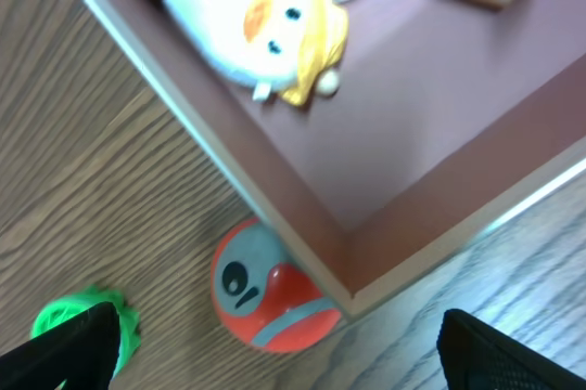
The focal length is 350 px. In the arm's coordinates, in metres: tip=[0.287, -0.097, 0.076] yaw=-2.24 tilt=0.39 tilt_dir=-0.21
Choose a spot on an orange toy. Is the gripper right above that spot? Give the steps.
Orange toy: pixel (276, 312)
Where the gripper would land: (293, 283)
Gap right in the image ≈ -0.006 m
Gap up in the image ≈ -0.011 m
Image right, in the arm's axes = (cos(yaw), sin(yaw)) = (cos(-2.24), sin(-2.24)) = (-0.620, -0.784)
Image up, in the arm's axes = (-sin(yaw), cos(yaw)) = (0.784, -0.620)
Move = gap right · image right + gap up · image up = -0.006 · (-0.620, -0.784) + (-0.011) · (0.784, -0.620) = (-0.005, 0.012) m
Target = tip + move = (0.287, -0.097) + (-0.005, 0.012) = (0.282, -0.085) m
Distance to move = √((-0.005)² + 0.012²) = 0.013 m
Lined up (within 0.02 m)? 0.013 < 0.02, so yes
